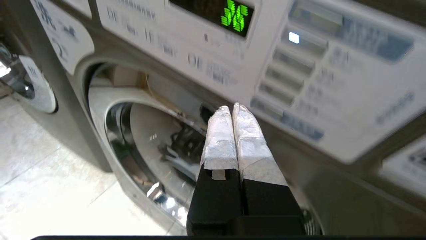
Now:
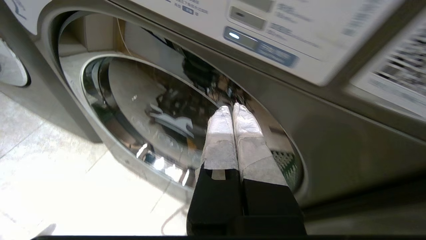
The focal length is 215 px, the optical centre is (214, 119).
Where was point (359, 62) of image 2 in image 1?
[391, 148]
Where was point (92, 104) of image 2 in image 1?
[111, 140]
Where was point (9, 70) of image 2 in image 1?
[40, 96]
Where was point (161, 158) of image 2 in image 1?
[171, 198]
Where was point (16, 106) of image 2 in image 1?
[39, 128]
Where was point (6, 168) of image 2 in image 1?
[17, 188]
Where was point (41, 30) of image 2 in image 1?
[77, 72]
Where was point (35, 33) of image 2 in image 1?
[72, 74]
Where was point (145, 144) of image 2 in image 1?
[157, 183]
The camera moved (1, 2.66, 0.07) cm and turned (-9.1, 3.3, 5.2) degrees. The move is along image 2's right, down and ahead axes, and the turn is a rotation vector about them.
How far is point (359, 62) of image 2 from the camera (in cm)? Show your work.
Same point in image 1: (391, 148)
Lens distortion: small
Without the rotation = (391, 148) rotated by (9.1, -3.3, -5.2) degrees = (371, 98)
Disparity in y = 98 - 62 = 36 px
Pixels from centre = 98 - 119 = -21 px
Depth = (focal length * move down - pixels from centre * move ahead) / disparity = (215 * 2.66 - (-21) * 0.07) / 36 = (571.9 - (-1.47)) / 36 = 573.37 / 36 = 15.9 cm
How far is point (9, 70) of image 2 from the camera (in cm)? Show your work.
Same point in image 1: (40, 96)
Lens distortion: too large to triangulate
Depth by eye: about 63.2 cm
